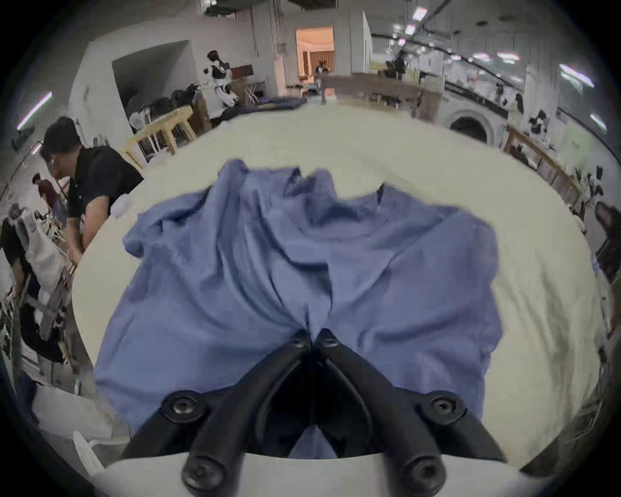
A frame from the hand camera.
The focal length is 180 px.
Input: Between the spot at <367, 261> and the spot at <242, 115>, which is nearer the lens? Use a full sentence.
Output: The nearer to the camera, of the spot at <242, 115> and the spot at <367, 261>, is the spot at <367, 261>.
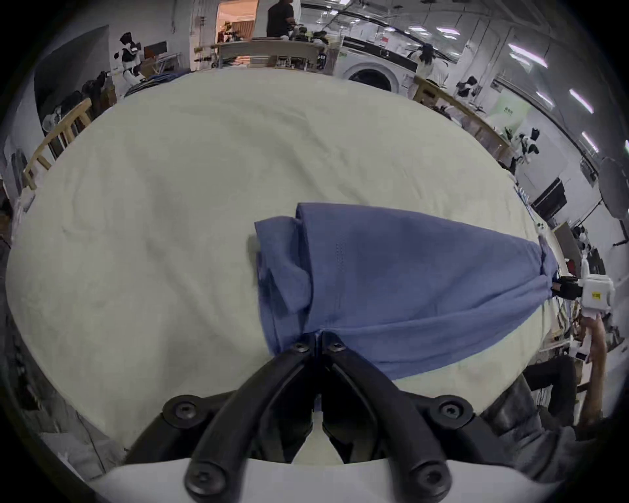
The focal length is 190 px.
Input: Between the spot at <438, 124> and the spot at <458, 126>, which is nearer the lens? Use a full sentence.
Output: The nearer to the camera, of the spot at <458, 126> and the spot at <438, 124>, is the spot at <438, 124>.
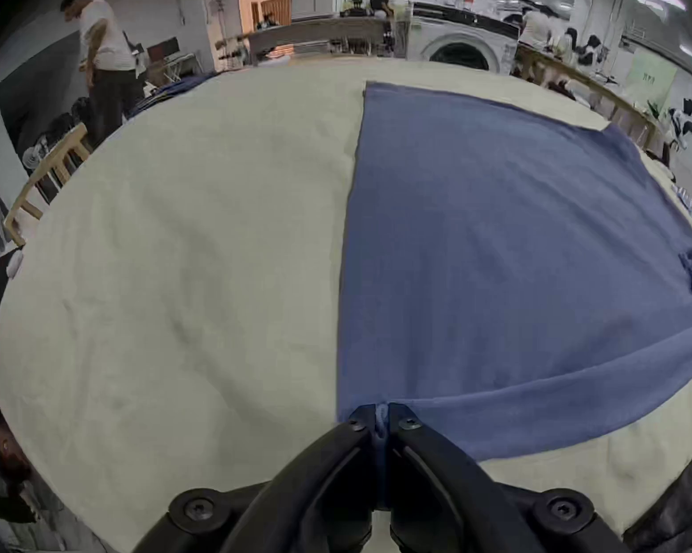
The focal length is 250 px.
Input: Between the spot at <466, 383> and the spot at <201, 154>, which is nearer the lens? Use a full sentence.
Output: The nearer to the camera, of the spot at <201, 154> and the spot at <466, 383>, is the spot at <466, 383>.
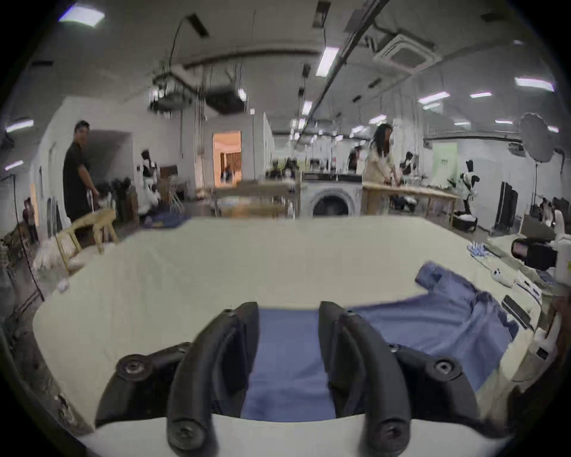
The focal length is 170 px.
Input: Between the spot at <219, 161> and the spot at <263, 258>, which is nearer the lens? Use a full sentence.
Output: The nearer to the camera, of the spot at <263, 258> and the spot at <219, 161>, is the spot at <263, 258>.
